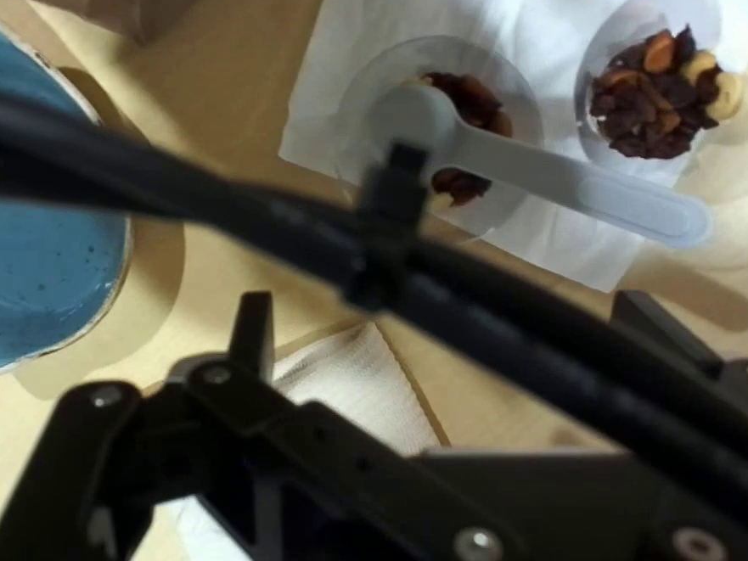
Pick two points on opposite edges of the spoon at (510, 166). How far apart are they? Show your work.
Real span ≈ 14.5 cm
Endpoints: (371, 108), (696, 245)
Apparent span = √((696 − 371)² + (245 − 108)²) = 353 px
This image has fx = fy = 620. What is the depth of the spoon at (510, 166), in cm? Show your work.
Depth = focal length × real span ÷ apparent span = 620 × 14.5 ÷ 353 = 25.5 cm
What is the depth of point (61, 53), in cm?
36.8
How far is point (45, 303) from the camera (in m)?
0.400
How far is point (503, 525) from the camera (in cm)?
7.3
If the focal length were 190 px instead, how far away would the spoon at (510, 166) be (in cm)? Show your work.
Depth = focal length × real span ÷ apparent span = 190 × 14.5 ÷ 353 = 7.8 cm
